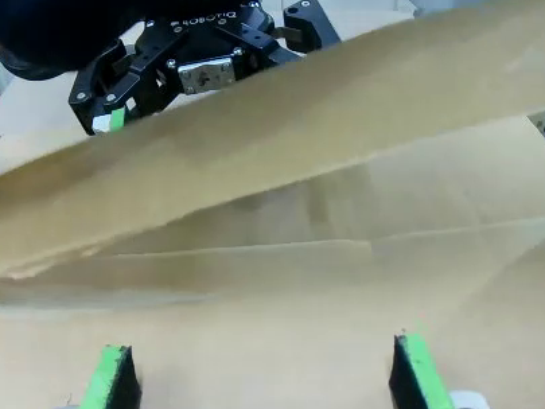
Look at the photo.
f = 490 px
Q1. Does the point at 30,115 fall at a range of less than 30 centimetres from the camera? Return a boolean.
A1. False

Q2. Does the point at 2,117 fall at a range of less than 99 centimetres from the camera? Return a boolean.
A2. True

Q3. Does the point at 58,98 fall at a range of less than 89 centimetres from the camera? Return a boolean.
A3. True

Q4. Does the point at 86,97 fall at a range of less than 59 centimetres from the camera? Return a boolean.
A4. True

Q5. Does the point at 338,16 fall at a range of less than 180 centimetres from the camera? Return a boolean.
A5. True

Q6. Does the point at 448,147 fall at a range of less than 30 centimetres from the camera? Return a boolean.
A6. False

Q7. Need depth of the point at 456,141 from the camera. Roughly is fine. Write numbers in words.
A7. Forty-four centimetres

